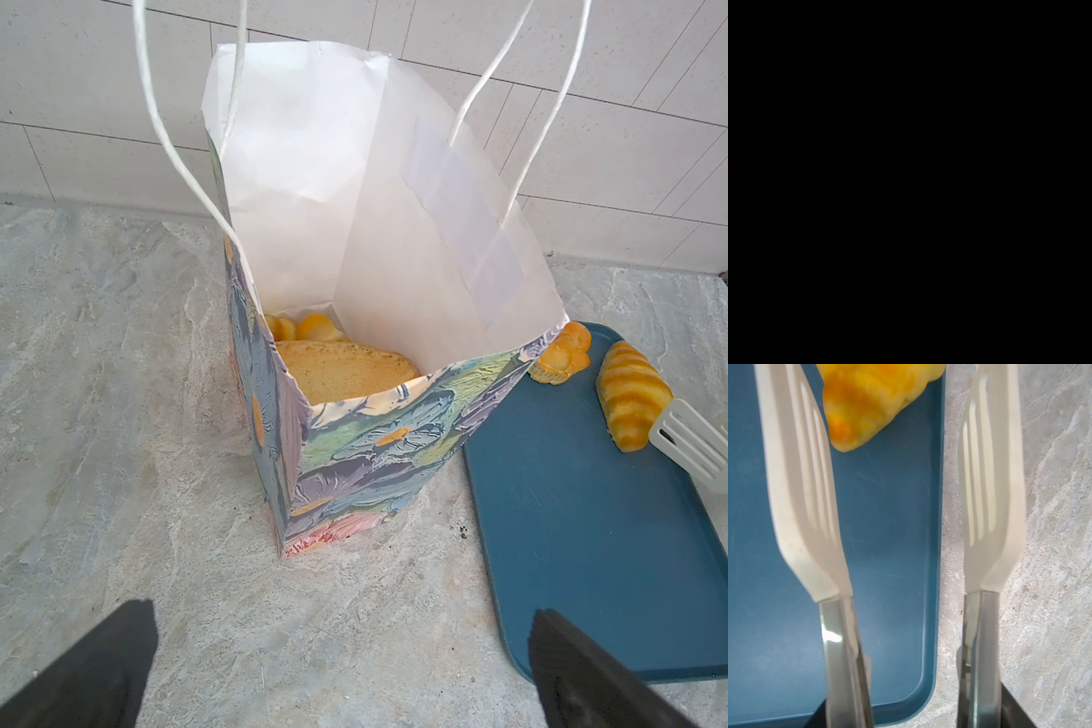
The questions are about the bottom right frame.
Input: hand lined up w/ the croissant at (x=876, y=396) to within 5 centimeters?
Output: No
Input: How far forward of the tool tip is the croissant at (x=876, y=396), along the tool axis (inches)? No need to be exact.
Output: Around 3 inches
